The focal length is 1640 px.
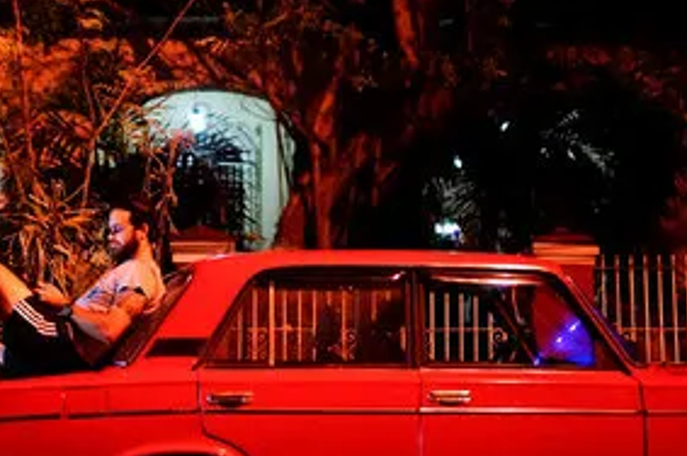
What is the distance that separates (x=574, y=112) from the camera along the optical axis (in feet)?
52.3

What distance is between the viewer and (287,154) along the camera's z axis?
17.6m

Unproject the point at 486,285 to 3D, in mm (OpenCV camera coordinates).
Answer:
(710, 282, 8215)

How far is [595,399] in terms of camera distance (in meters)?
8.02

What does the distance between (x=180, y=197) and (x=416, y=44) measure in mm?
2594

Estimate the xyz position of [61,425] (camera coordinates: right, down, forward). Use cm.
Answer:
(-132, 93, 771)

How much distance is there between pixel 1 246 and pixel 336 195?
416 centimetres

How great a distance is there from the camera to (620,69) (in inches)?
590

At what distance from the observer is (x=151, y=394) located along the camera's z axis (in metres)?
7.73

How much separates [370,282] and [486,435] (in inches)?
37.0

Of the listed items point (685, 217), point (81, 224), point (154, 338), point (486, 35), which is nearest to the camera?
point (154, 338)

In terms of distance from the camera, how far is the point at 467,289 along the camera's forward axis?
8267mm

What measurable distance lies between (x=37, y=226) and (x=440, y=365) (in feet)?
15.7

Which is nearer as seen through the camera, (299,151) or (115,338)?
(115,338)

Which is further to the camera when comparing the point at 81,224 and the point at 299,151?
the point at 299,151

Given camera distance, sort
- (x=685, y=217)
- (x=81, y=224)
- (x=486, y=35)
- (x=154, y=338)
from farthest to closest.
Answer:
(x=685, y=217)
(x=486, y=35)
(x=81, y=224)
(x=154, y=338)

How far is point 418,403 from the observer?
310 inches

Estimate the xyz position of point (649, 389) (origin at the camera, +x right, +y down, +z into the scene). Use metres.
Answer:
(1.48, 0.78, 8.08)

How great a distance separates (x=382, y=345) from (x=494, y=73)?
6414 millimetres

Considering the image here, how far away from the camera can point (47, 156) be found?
13.0m

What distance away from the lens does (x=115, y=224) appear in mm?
8905

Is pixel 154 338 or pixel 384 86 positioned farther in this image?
pixel 384 86

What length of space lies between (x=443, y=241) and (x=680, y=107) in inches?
133
